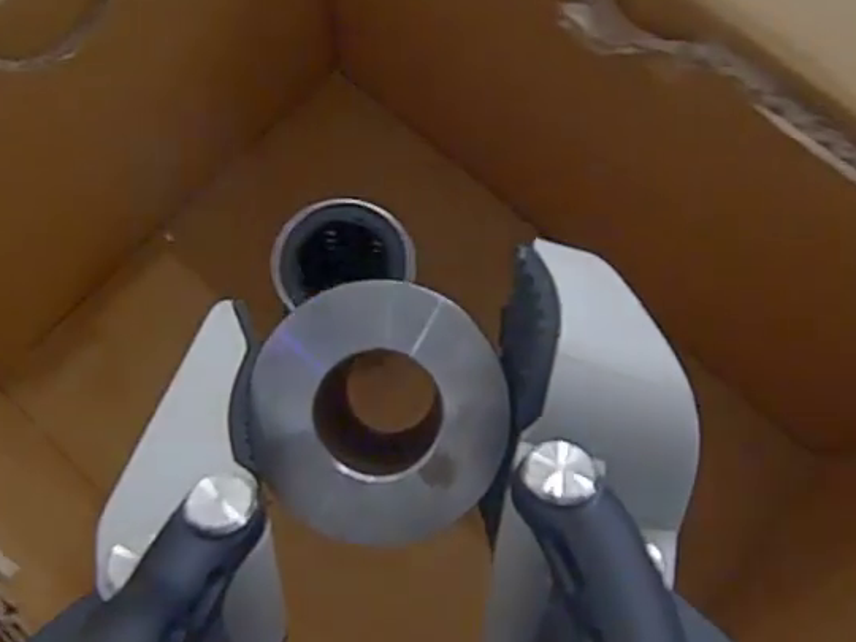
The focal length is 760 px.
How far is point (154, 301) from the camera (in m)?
0.336
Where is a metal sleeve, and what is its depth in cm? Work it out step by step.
Position in the image: (455, 443)
Endpoints: (274, 330), (482, 496)
Size in the image = sqrt((482 - 274)^2 + (496 - 330)^2) = 266 px
True size: about 3.6 cm
Distance from the camera = focal length * true size / size in the image = 760 * 3.6 / 266 = 10.3 cm
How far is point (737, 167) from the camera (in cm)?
22.9
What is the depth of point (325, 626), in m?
0.299
